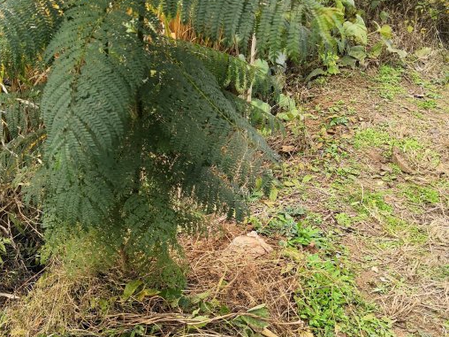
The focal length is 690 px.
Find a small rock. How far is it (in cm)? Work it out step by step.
Position in the image: (249, 246)
Opposite edges: (227, 246), (270, 246)
Size in pixels = 270 − 227 = 43 px
Physical size ≈ 17.7 cm
Distance from the camera = focal length × physical size ÷ size in pixels = 690 × 17.7 ÷ 43 = 284.0 cm
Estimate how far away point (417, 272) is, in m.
2.819
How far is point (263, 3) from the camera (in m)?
1.597
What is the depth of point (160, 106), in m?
1.914
